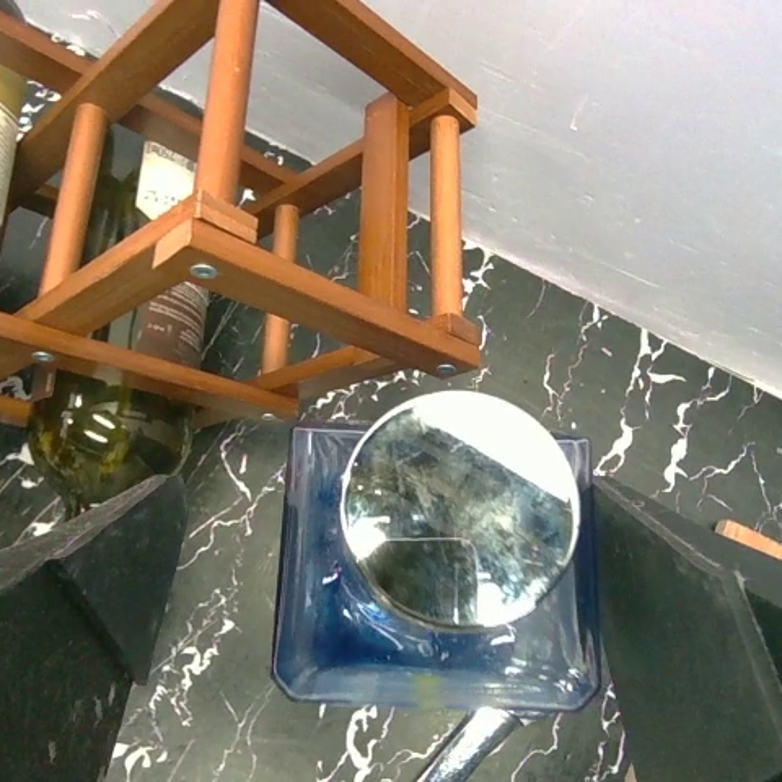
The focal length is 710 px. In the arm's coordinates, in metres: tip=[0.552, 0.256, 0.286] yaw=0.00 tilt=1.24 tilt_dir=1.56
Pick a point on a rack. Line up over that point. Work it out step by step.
Rack: at (197, 245)
Spot straight below the gripper: (380, 488)
Gap right in the picture: about -0.048 m
Gap up in the picture: about 0.071 m
Picture right, in the arm's axes = (cos(yaw), sin(yaw)) = (cos(0.00), sin(0.00)) = (1.000, 0.000)
Picture up, in the arm's axes = (-sin(yaw), cos(yaw)) = (0.000, 1.000)
Move = gap right * picture right + gap up * picture up = -0.048 * (1.000, 0.000) + 0.071 * (0.000, 1.000) = (-0.048, 0.071) m
Goal = tip + move = (0.552, 0.256) + (-0.048, 0.071) = (0.504, 0.327) m
Distance to move = sqrt((-0.048)^2 + 0.071^2) = 0.086 m
Lined up before the move (within 0.02 m)? 0.086 >= 0.02, so no
